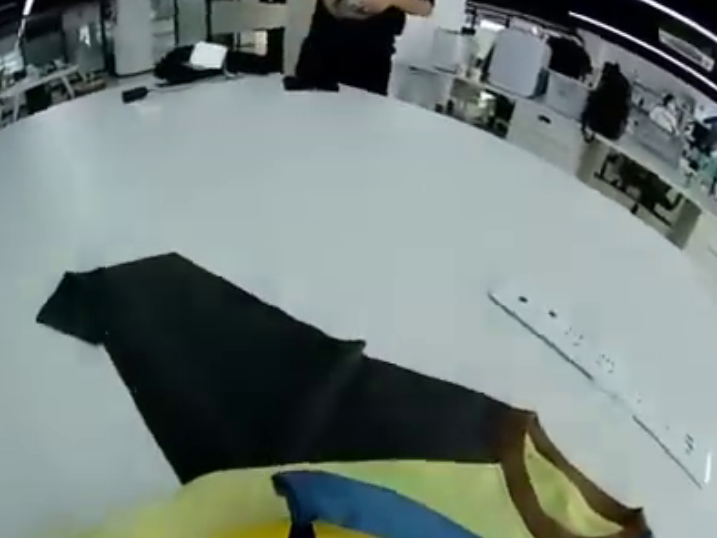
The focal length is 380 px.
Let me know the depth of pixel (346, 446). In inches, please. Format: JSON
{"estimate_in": 8.1}

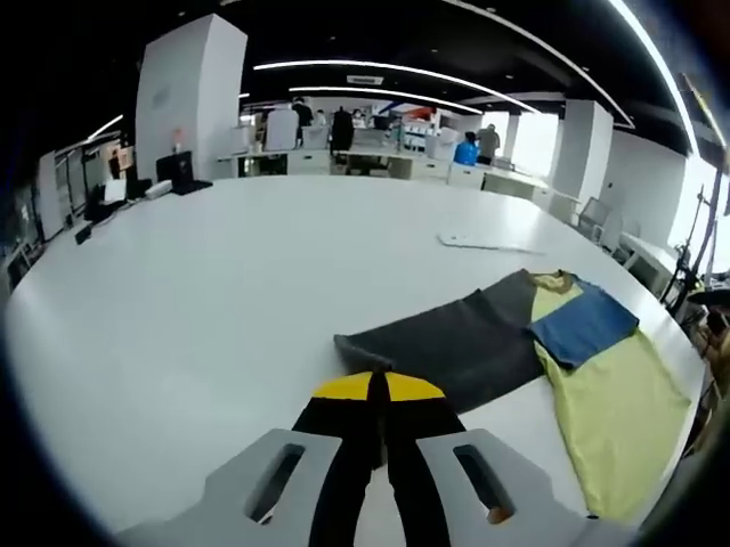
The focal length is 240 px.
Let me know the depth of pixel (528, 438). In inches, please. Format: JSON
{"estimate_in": 5.6}

